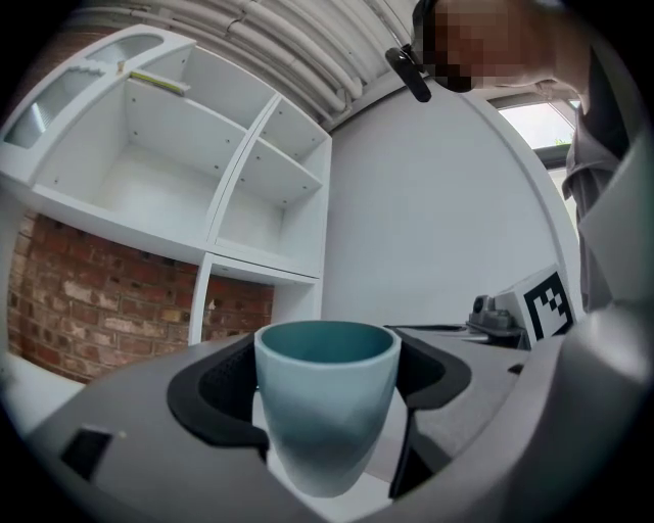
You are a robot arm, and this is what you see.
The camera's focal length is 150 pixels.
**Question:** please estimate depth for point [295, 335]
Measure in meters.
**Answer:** 0.098

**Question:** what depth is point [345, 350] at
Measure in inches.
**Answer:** 3.8

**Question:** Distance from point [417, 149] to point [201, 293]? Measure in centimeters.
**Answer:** 102.0

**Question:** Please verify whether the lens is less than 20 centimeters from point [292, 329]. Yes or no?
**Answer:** yes

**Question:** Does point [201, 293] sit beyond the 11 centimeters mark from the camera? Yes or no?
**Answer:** yes

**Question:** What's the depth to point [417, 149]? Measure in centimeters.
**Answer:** 63.4

